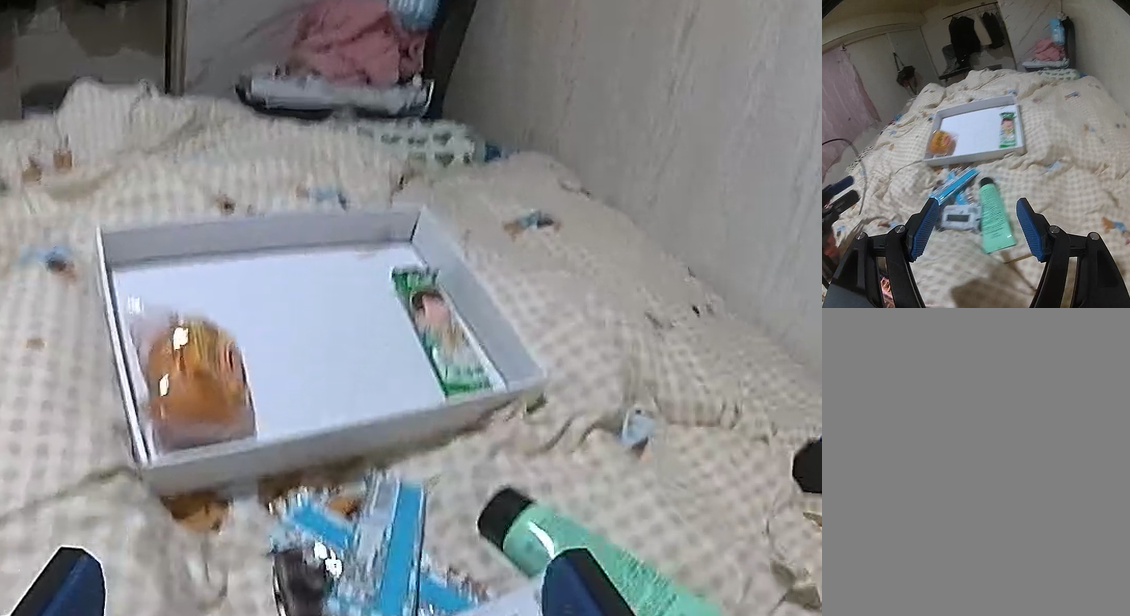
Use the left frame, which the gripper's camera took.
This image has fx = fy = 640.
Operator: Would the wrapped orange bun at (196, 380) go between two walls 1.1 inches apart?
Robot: No
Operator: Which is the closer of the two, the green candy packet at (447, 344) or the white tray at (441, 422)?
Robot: Closer: the white tray
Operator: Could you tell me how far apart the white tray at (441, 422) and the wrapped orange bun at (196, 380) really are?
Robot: About 6.1 inches, straight-line.
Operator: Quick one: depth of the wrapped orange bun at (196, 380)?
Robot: 13.7 inches or so.
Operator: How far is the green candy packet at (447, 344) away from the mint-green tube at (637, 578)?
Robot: Roughly 8.7 inches.
